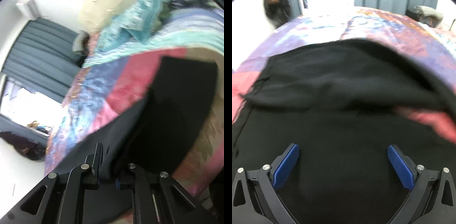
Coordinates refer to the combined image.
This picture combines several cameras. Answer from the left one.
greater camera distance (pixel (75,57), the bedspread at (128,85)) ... pixel (75,57)
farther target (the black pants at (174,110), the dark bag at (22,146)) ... the dark bag
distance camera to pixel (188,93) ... 11.9 cm
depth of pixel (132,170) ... 6.9 cm
